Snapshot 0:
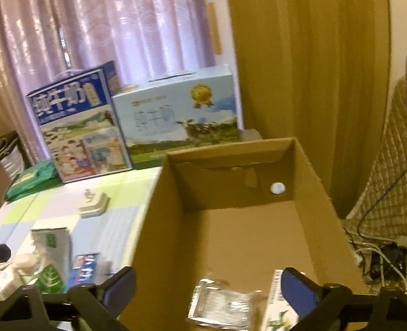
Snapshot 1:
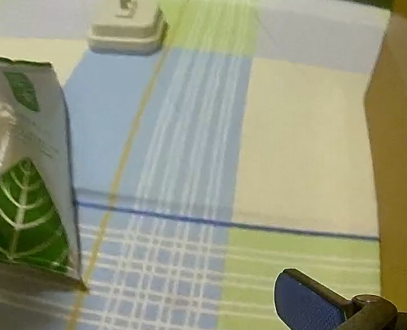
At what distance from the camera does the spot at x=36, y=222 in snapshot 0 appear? 0.562m
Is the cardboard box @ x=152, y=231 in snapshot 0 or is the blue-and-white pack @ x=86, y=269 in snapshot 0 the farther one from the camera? the blue-and-white pack
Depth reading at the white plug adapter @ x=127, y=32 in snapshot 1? 0.350m
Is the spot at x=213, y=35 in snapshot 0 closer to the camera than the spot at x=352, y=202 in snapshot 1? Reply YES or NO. NO
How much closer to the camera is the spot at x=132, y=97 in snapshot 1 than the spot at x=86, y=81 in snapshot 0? 0.228m
